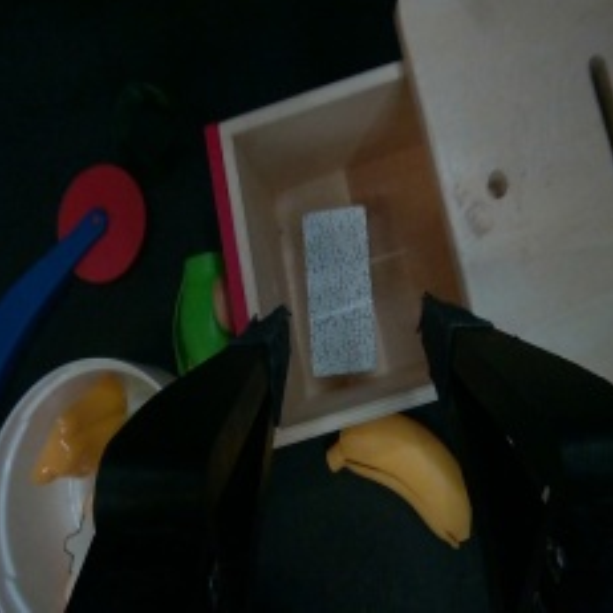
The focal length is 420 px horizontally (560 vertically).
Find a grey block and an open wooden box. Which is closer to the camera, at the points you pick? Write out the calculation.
Grey block: pixel (338, 287), depth ≈ 24.2 cm
Open wooden box: pixel (409, 221), depth ≈ 27.9 cm
Comparison: 24.2 < 27.9
Closer: grey block
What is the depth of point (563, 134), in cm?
17.2
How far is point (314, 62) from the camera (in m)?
0.296
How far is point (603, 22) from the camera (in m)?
0.177
